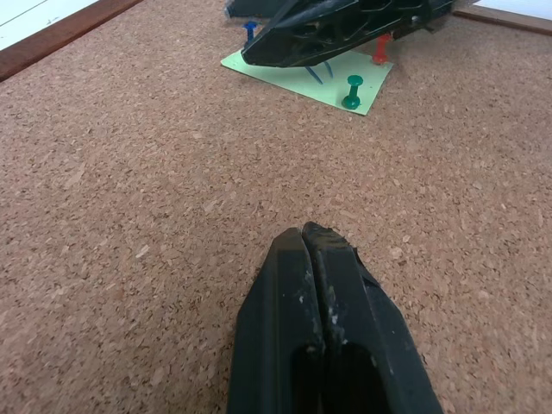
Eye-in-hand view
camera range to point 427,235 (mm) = 111
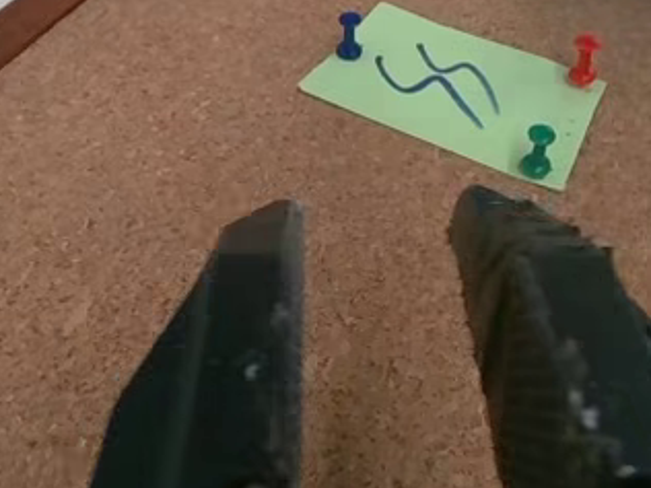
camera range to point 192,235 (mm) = 187
